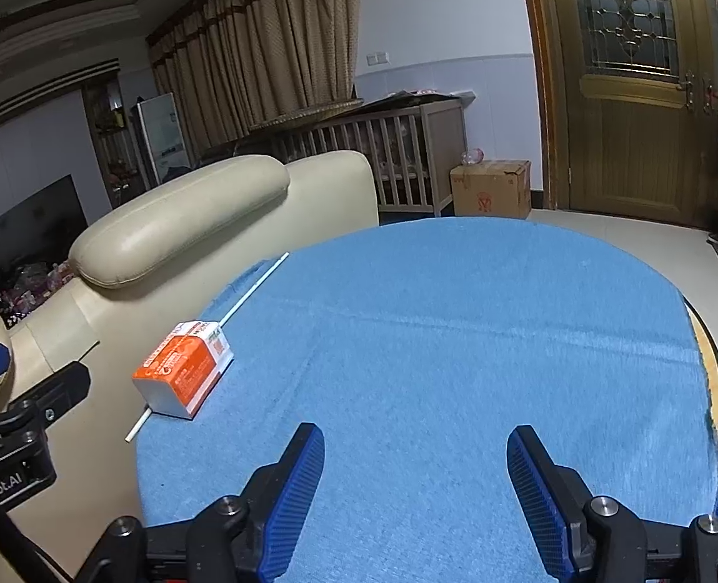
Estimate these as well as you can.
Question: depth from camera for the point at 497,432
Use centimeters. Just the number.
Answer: 32.9

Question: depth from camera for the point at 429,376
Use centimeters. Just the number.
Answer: 42.1

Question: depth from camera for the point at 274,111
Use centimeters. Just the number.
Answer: 305.3

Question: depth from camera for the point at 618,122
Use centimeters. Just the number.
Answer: 187.7

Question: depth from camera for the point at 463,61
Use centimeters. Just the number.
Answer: 221.3

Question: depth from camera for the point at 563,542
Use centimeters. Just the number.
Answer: 5.9

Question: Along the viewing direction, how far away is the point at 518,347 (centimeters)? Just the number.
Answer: 42.8

